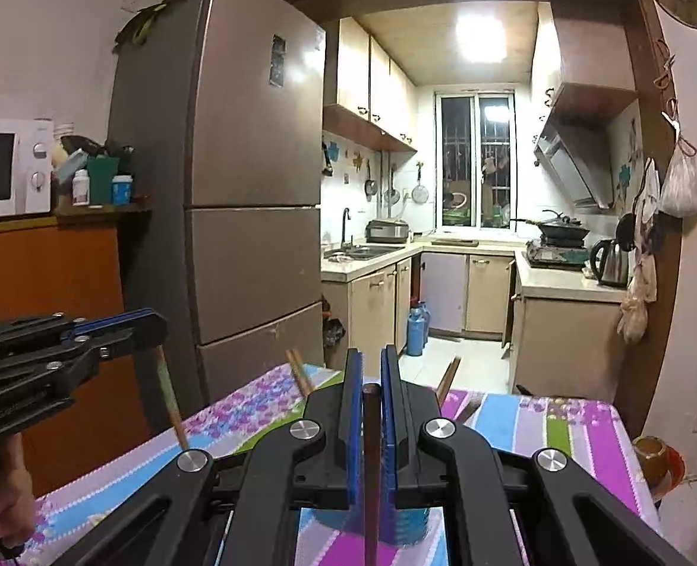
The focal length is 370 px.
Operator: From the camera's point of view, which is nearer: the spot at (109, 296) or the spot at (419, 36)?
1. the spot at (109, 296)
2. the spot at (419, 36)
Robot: 1.
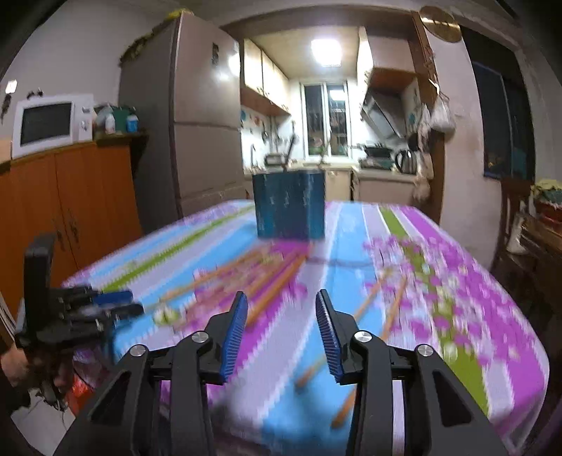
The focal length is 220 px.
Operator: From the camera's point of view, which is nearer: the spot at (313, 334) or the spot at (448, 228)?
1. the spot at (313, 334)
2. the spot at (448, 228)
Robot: 1.
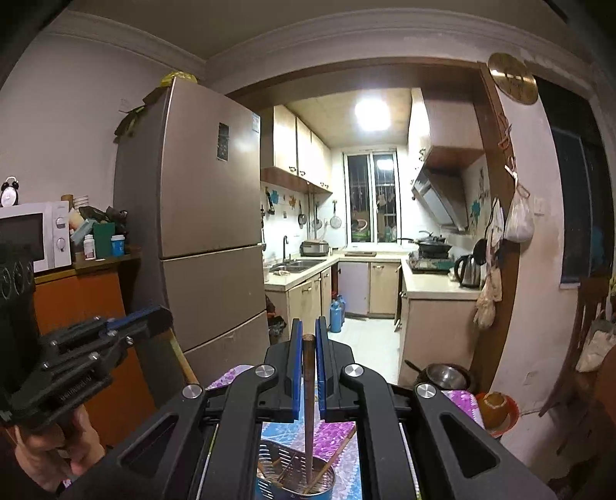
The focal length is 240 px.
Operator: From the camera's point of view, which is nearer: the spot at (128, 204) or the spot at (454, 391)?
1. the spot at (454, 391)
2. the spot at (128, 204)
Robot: 1.
